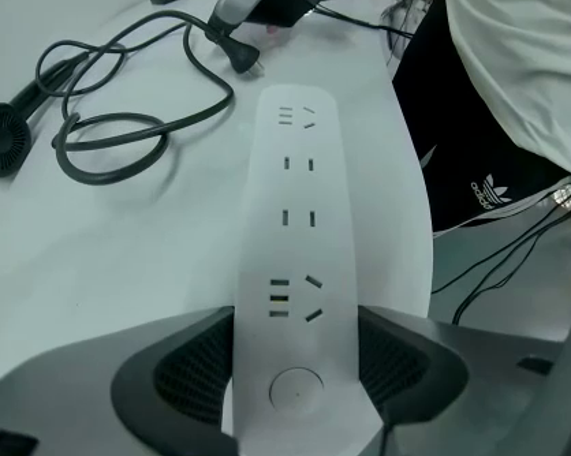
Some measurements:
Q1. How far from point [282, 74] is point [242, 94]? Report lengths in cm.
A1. 5.1

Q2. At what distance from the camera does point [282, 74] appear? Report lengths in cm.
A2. 17.9

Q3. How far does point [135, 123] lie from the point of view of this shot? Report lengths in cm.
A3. 16.1

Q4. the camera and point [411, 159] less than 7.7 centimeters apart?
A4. Nope.

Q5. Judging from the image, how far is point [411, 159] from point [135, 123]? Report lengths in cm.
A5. 27.0

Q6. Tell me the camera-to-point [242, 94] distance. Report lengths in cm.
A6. 17.0

